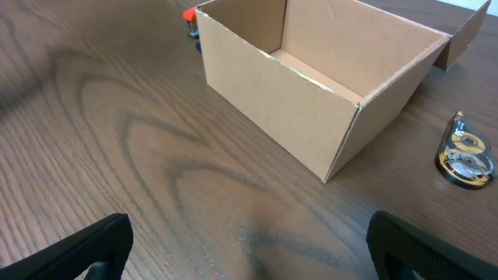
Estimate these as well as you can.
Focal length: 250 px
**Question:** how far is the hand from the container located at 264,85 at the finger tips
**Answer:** about 15.6 cm

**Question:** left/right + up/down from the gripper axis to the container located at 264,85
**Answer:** right by 1.5 cm, up by 2.0 cm

